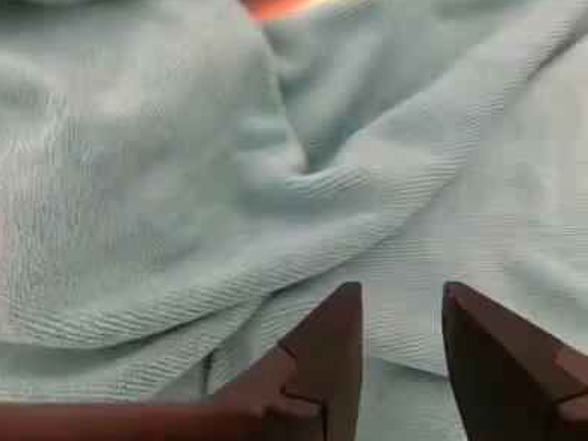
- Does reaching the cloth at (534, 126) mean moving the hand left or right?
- Right, no doubt.
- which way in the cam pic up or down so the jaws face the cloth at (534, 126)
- Up, as the camera sees it.
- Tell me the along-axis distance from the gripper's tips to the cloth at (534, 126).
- About 4.6 inches.
